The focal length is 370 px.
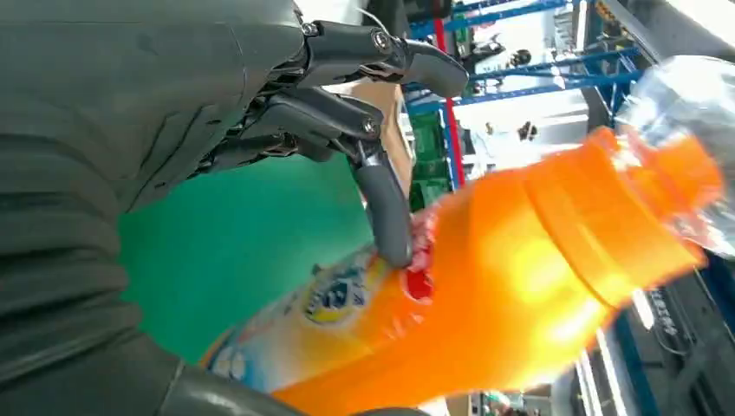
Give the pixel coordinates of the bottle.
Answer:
[520, 285]

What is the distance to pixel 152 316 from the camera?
0.338 meters

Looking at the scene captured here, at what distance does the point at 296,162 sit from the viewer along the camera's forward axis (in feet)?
2.080

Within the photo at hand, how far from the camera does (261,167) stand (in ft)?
1.748
